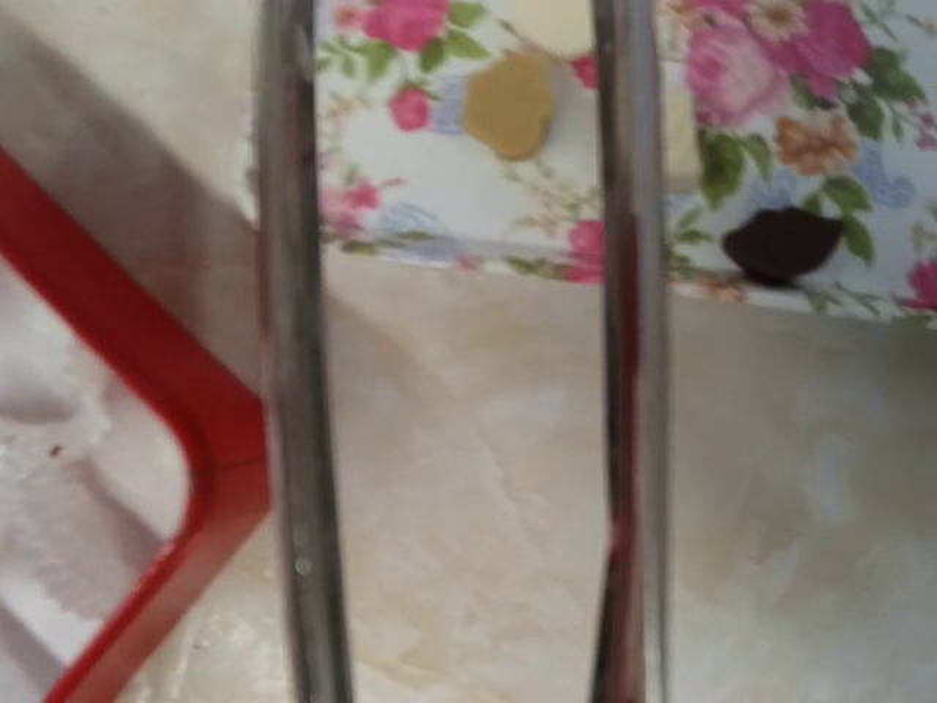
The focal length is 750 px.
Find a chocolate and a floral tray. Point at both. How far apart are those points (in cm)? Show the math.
Chocolate: at (782, 245), depth ≈ 18.3 cm
Floral tray: at (811, 91), depth ≈ 19.6 cm
Offset in the image plane ≈ 5.0 cm
Depth offset = 19.6 - 18.3 = 1.3 cm
Total distance = sqrt(offset in the image plane^2 + depth offset^2) = sqrt(5.0^2 + 1.3^2) = 5.2 cm
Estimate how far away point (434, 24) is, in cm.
20.6
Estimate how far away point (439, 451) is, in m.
0.203
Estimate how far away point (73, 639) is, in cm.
18.1
